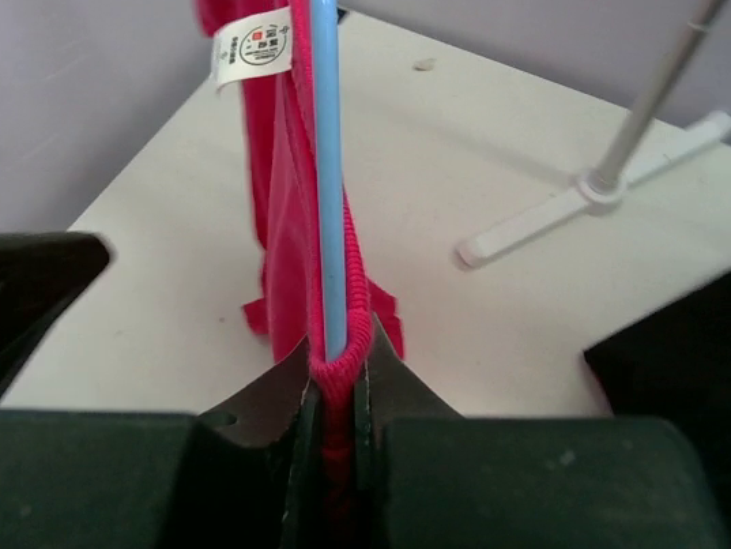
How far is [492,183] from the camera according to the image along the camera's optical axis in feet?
2.113

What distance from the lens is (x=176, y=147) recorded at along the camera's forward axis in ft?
2.338

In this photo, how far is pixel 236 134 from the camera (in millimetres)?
713

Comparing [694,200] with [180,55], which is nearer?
[694,200]

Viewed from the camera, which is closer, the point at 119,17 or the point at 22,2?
the point at 22,2

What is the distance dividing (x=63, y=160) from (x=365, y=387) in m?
0.702

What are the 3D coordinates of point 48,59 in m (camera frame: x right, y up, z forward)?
(-0.351, 0.238, 0.585)

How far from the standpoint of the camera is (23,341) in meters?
0.163

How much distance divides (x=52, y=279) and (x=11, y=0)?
1.713 ft

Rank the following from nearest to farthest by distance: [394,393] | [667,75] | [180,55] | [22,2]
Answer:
[394,393] < [667,75] < [22,2] < [180,55]

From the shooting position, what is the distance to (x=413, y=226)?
2.062 feet

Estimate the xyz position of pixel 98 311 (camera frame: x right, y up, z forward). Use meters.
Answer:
(-0.309, -0.043, 0.620)

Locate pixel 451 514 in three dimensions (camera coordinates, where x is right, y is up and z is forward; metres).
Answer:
(0.005, -0.015, 0.033)

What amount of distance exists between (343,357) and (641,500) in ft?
0.235

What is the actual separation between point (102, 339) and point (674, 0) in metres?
0.725

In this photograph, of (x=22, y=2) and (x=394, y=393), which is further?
(x=22, y=2)

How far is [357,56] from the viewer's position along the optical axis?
75.4cm

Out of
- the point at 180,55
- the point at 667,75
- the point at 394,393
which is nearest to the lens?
the point at 394,393

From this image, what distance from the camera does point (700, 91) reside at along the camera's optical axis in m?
0.619

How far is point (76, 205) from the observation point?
71.2cm

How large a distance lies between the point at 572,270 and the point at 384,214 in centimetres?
22.3

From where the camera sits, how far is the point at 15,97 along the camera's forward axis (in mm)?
574

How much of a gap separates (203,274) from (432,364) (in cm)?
28.5
